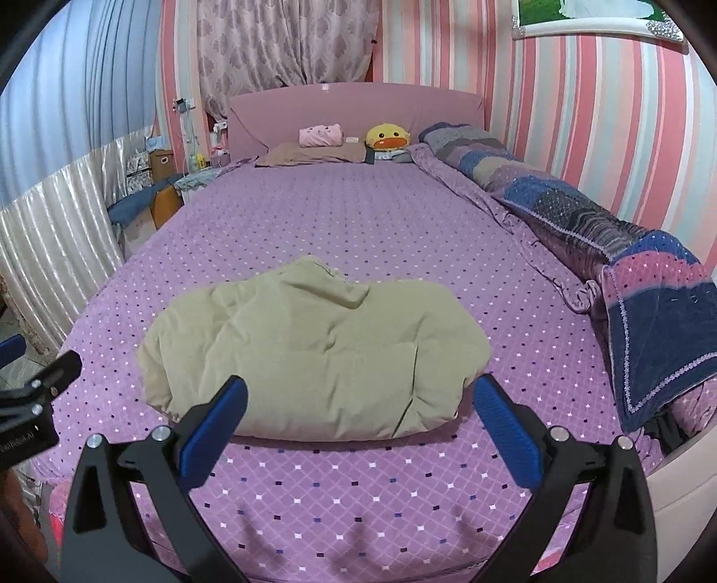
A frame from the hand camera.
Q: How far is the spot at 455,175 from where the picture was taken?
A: 113.2 cm
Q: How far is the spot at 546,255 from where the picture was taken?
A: 65.8 cm
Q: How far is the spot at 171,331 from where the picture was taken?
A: 30.7 cm
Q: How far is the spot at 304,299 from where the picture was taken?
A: 32.5 cm
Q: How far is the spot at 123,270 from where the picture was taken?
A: 63.9 cm
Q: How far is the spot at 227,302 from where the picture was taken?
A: 35.5 cm
